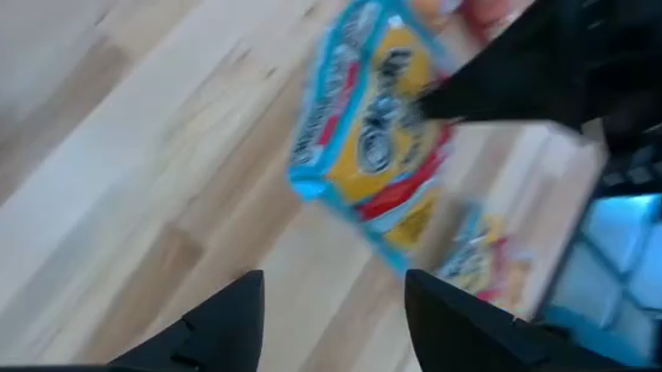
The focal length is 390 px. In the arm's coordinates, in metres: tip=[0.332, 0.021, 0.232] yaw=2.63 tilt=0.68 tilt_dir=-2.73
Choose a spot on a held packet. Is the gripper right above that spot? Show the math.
Held packet: pixel (373, 133)
Where the gripper would land: (185, 291)
Error right in the picture ≈ 0.063 m
Error up in the picture ≈ 0.080 m
Picture right, in the arm's axes = (cos(yaw), sin(yaw)) = (cos(2.63), sin(2.63)) = (-0.872, 0.490)
Picture up, in the arm's axes = (-sin(yaw), cos(yaw)) = (-0.490, -0.872)
Move = error right × picture right + error up × picture up = 0.063 × (-0.872, 0.490) + 0.080 × (-0.490, -0.872) = (-0.094, -0.039) m
Goal = tip + move = (0.332, 0.021) + (-0.094, -0.039) = (0.238, -0.018) m
Distance to move = √((-0.094)² + (-0.039)²) = 0.102 m
Lined up (within 0.02 m)? 0.102 ≥ 0.02, so no
